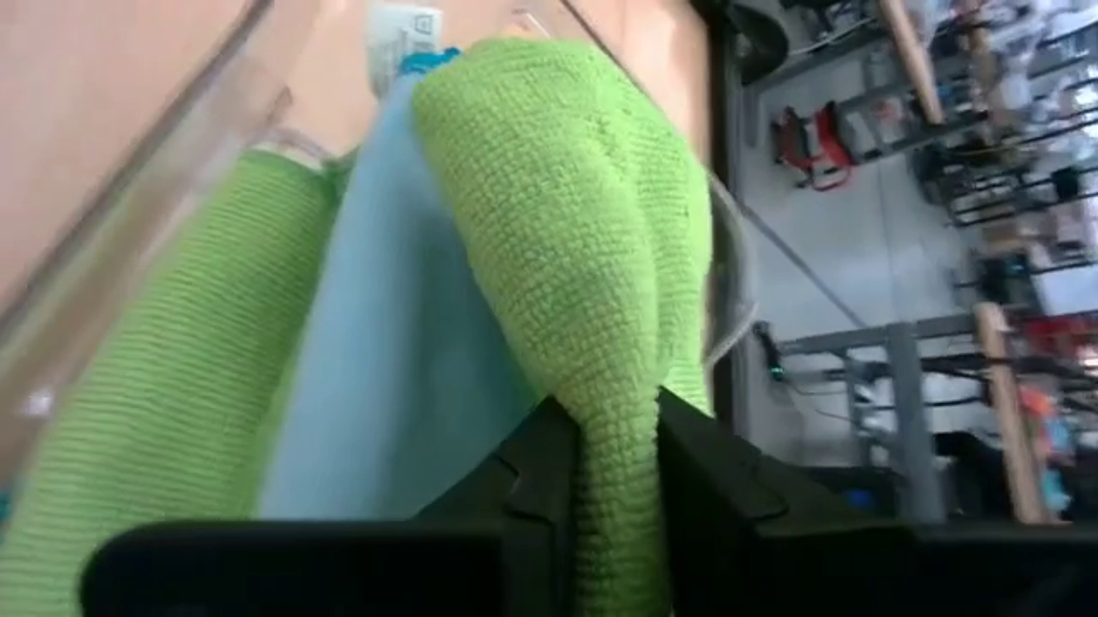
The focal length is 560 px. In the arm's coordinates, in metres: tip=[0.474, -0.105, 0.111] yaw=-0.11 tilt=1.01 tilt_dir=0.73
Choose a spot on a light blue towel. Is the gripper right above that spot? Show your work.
Light blue towel: at (414, 395)
Where the gripper would land: (331, 441)
Offset right in the image ≈ -0.022 m (as if seen from straight overhead; perspective puts the point's pixel right of the landing spot)
Offset up in the image ≈ 0.003 m
Image right, in the arm's axes = (cos(yaw), sin(yaw)) = (cos(-0.11), sin(-0.11)) = (0.994, -0.110)
Image up, in the arm's axes = (-sin(yaw), cos(yaw)) = (0.110, 0.994)
Move = offset right · image right + offset up · image up = -0.022 · (0.994, -0.110) + 0.003 · (0.110, 0.994) = (-0.022, 0.005) m
Goal = tip + move = (0.474, -0.105) + (-0.022, 0.005) = (0.452, -0.100) m
Distance to move = √((-0.022)² + 0.005²) = 0.023 m
Lined up (within 0.02 m)? 0.023 ≥ 0.02, so no
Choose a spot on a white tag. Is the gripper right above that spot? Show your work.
White tag: at (417, 28)
Where the gripper would land: (331, 441)
Offset right in the image ≈ -0.029 m (as if seen from straight overhead; perspective puts the point's pixel right of the landing spot)
Offset up in the image ≈ 0.098 m
Image right, in the arm's axes = (cos(yaw), sin(yaw)) = (cos(-0.11), sin(-0.11)) = (0.994, -0.110)
Image up, in the arm's axes = (-sin(yaw), cos(yaw)) = (0.110, 0.994)
Move = offset right · image right + offset up · image up = -0.029 · (0.994, -0.110) + 0.098 · (0.110, 0.994) = (-0.018, 0.101) m
Goal = tip + move = (0.474, -0.105) + (-0.018, 0.101) = (0.456, -0.004) m
Distance to move = √((-0.018)² + 0.101²) = 0.103 m
Lined up (within 0.02 m)? 0.103 ≥ 0.02, so no
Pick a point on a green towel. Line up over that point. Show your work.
Green towel: at (150, 453)
Where the gripper would land: (331, 441)
Offset right in the image ≈ -0.059 m
Offset up in the image ≈ -0.010 m
Image right, in the arm's axes = (cos(yaw), sin(yaw)) = (cos(-0.11), sin(-0.11)) = (0.994, -0.110)
Image up, in the arm's axes = (-sin(yaw), cos(yaw)) = (0.110, 0.994)
Move = offset right · image right + offset up · image up = -0.059 · (0.994, -0.110) + (-0.010) · (0.110, 0.994) = (-0.060, -0.003) m
Goal = tip + move = (0.474, -0.105) + (-0.060, -0.003) = (0.414, -0.108) m
Distance to move = √((-0.060)² + (-0.003)²) = 0.060 m
Lined up before moving (within 0.02 m)? 0.060 ≥ 0.02, so no
